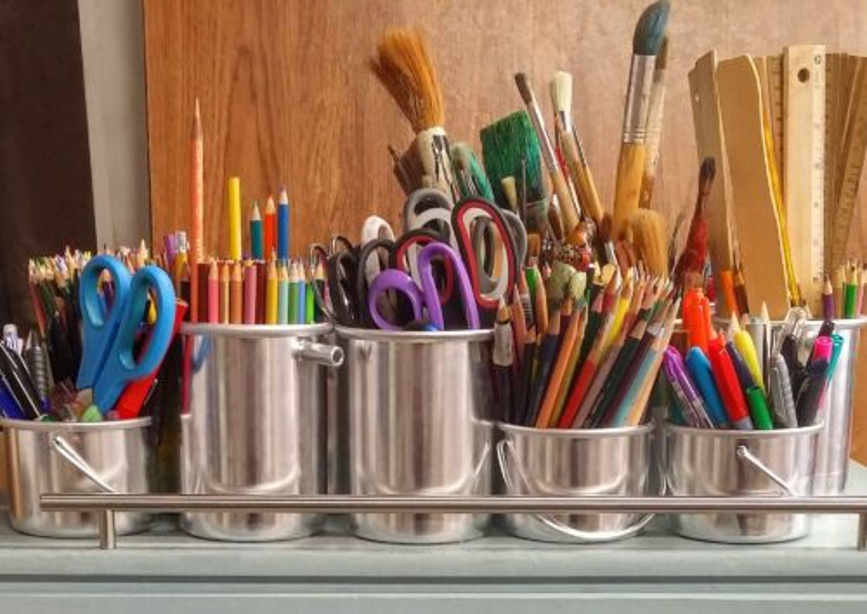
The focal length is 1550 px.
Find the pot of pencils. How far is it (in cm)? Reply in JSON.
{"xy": [585, 408], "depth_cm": 95.7}
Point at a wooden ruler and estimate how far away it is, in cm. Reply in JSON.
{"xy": [807, 163], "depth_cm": 105.1}
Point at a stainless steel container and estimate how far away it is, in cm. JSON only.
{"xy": [255, 424], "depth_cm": 96.4}
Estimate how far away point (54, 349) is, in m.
0.99
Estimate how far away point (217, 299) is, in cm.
96.1
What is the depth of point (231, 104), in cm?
135.9
